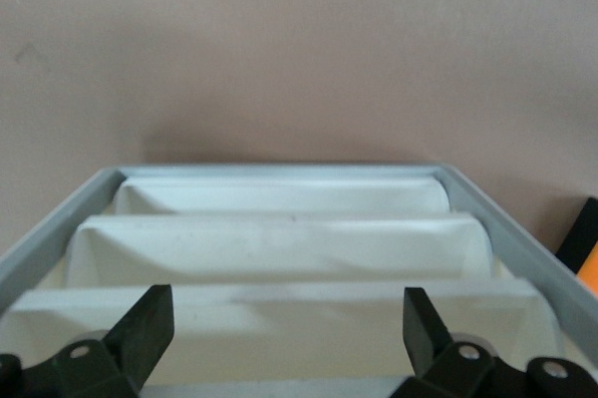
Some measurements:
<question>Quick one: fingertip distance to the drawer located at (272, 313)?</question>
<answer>0.017 m</answer>
